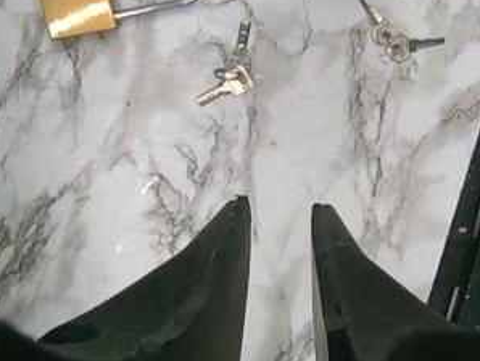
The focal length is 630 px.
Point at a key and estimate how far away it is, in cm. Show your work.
Pixel: (235, 82)
Edge pixels: (203, 92), (250, 76)
Size in pixels = sqrt((250 - 203)^2 + (92 - 76)^2) = 50 px
Real size ≈ 3.6 cm
Distance = focal length * real size / size in pixels = 630 * 3.6 / 50 = 45.4 cm
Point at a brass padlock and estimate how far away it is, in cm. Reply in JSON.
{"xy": [74, 2], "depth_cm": 42.2}
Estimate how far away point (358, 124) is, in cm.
47.3
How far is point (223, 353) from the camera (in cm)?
9.9
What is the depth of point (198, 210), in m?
0.464
